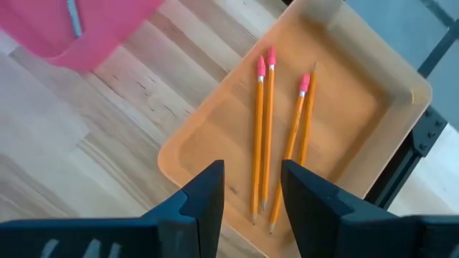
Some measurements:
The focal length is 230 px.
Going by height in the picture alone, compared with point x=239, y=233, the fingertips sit higher.
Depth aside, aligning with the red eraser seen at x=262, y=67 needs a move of 0.9 inches to the right and 1.1 inches up.
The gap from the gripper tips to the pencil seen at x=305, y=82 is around 8.7 inches.
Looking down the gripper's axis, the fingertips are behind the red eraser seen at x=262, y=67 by 7.8 inches.
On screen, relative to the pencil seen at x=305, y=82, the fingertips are lower.
